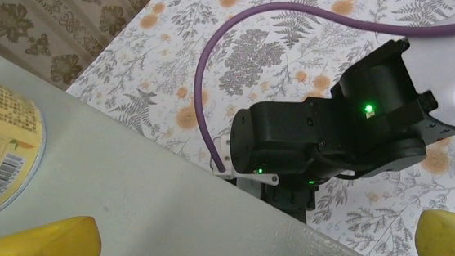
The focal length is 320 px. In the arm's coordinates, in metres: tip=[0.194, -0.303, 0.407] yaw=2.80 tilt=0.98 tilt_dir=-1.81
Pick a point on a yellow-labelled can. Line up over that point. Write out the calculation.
Yellow-labelled can: at (7, 145)
Spot straight below the gripper: (271, 246)
Gap right in the image ≈ -0.121 m
Gap up in the image ≈ 0.044 m
Image right, in the arm's axes = (cos(yaw), sin(yaw)) = (cos(2.80), sin(2.80)) = (-0.942, 0.335)
Image up, in the arm's axes = (-sin(yaw), cos(yaw)) = (-0.335, -0.942)
Move = gap right · image right + gap up · image up = -0.121 · (-0.942, 0.335) + 0.044 · (-0.335, -0.942) = (0.099, -0.082) m
Goal = tip + move = (0.194, -0.303) + (0.099, -0.082) = (0.293, -0.385) m
Length of the move = √(0.099² + (-0.082)²) = 0.129 m
Lined up before the move (within 0.02 m)? 0.129 ≥ 0.02, so no
